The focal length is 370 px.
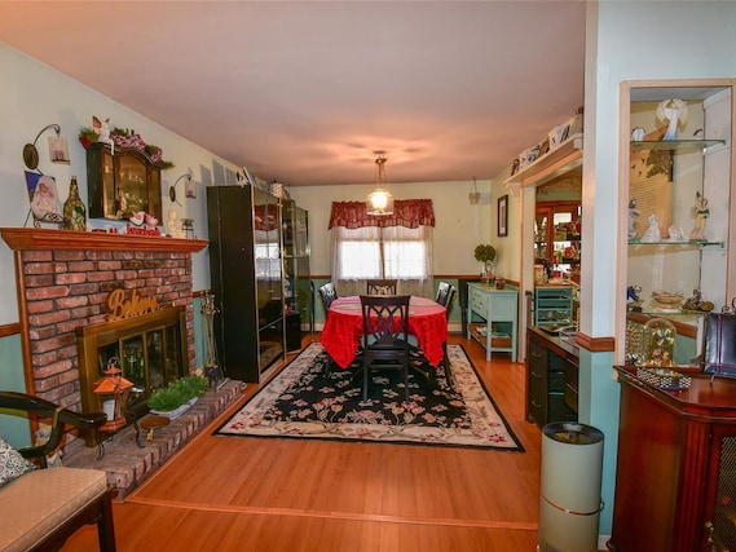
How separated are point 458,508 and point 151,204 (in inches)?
117

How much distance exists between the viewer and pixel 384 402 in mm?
3208

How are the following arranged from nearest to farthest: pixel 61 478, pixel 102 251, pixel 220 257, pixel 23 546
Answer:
pixel 23 546, pixel 61 478, pixel 102 251, pixel 220 257

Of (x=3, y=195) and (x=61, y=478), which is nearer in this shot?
(x=61, y=478)

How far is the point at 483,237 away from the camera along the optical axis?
575cm

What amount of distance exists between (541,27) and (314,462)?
270 centimetres

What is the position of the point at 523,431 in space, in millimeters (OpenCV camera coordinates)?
(1124, 1126, 2742)

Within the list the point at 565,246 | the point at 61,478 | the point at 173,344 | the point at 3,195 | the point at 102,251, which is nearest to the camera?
the point at 61,478

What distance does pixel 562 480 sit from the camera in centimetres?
152

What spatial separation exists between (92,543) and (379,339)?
2.20 meters

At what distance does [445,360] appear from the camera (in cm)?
361

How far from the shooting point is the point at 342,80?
2352mm

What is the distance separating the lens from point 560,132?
9.11ft

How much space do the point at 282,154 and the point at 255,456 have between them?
9.75 ft

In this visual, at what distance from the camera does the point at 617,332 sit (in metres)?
1.64

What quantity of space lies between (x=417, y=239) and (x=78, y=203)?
14.2ft

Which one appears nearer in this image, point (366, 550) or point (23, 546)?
point (23, 546)

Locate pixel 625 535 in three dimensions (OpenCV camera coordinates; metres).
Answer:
(1.04, 1.05, 1.54)

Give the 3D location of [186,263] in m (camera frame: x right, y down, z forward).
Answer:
(-1.66, -0.12, 3.40)

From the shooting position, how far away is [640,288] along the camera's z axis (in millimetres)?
1739

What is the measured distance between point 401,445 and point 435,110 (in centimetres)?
245

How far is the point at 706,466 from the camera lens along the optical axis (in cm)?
122

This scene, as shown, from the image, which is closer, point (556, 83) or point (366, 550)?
point (366, 550)
